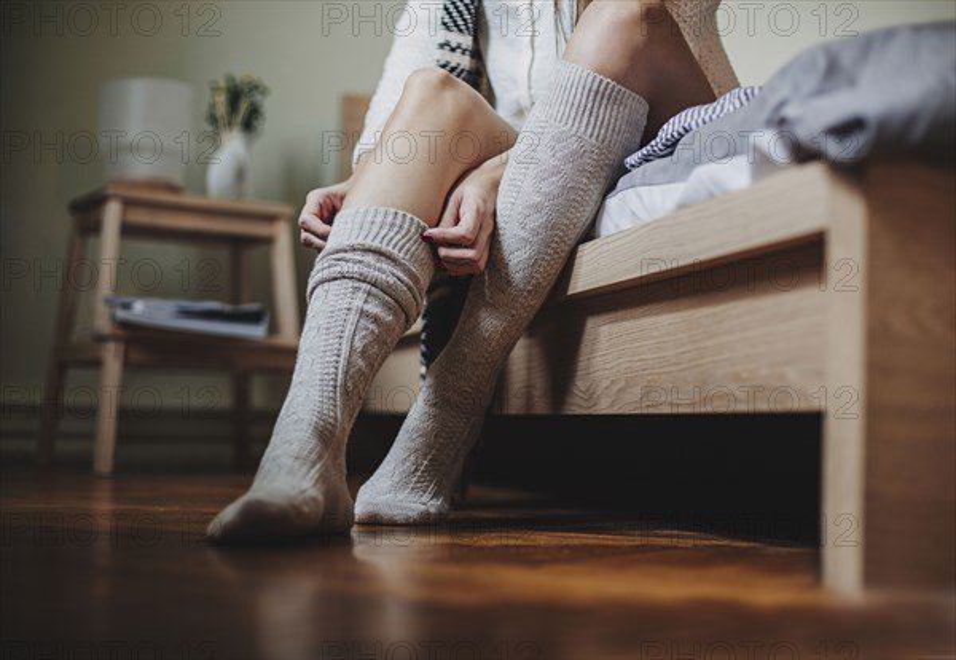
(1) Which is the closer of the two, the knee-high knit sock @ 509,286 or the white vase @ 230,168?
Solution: The knee-high knit sock.
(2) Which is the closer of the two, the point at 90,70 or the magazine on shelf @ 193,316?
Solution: The magazine on shelf @ 193,316.
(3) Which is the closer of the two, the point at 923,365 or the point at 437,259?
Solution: The point at 923,365.
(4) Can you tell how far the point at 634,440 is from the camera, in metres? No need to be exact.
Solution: Approx. 2.4 m.
